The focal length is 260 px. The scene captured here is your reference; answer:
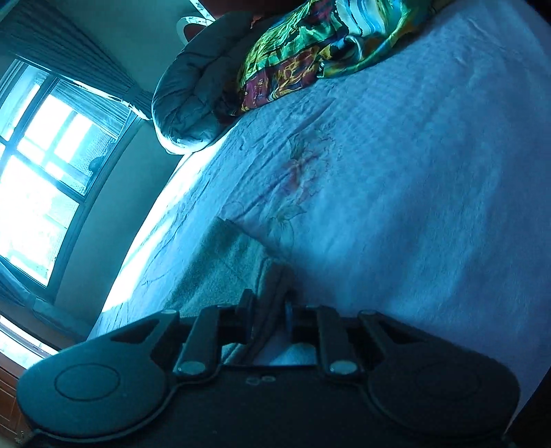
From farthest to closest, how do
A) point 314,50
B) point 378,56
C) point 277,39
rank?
point 277,39
point 314,50
point 378,56

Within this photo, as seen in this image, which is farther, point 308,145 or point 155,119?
point 155,119

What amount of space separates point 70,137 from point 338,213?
242.7 cm

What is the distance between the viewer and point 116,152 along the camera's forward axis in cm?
148.9

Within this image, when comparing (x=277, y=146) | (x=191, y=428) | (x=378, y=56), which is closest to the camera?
(x=191, y=428)

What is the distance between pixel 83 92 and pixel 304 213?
224.3 cm

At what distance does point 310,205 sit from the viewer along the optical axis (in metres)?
0.181

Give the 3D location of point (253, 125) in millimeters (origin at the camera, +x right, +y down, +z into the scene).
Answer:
(-31, -200, 439)

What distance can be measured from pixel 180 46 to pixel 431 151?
167.1 centimetres

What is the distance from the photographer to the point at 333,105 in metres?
0.241

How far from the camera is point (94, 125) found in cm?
170.2

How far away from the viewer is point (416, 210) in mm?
107

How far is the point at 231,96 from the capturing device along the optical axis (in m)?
0.586

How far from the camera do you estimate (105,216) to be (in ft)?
4.930

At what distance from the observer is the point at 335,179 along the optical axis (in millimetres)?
174

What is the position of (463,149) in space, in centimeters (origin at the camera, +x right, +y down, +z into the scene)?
(9.7, -4.3, 9.7)

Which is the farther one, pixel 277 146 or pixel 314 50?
pixel 314 50

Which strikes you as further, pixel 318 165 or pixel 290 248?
pixel 318 165

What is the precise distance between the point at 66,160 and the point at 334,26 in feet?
7.452

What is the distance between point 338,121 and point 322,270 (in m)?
0.152

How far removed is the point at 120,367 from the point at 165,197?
916 millimetres

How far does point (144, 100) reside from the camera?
1383 millimetres

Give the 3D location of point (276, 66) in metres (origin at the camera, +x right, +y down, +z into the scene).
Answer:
(0.012, -0.307, 0.396)
